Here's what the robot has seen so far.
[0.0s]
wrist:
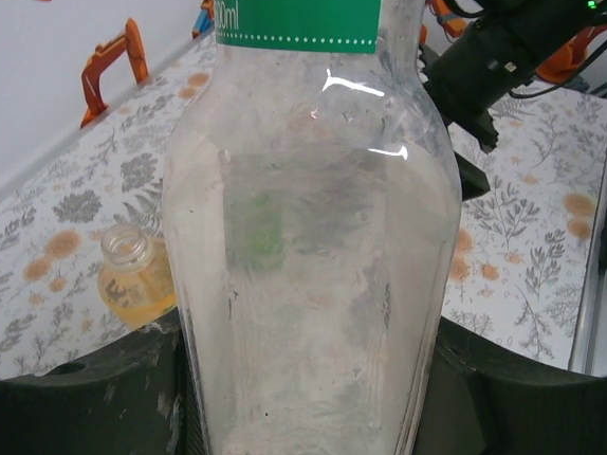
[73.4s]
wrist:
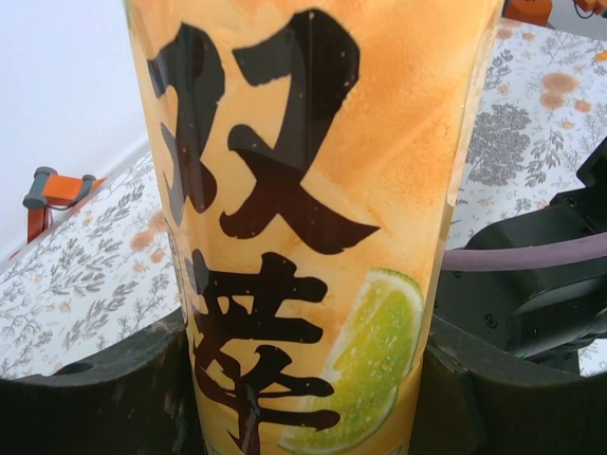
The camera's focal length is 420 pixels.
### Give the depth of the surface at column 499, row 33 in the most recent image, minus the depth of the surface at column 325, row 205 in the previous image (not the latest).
24.0 in.

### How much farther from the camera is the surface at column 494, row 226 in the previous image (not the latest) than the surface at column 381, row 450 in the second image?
16.6 in.

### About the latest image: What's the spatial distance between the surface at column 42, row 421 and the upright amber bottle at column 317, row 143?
2.1 in.

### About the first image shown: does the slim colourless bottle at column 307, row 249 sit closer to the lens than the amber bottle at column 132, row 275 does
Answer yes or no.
Yes.

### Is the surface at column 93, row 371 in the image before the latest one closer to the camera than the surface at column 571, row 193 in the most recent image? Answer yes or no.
Yes.

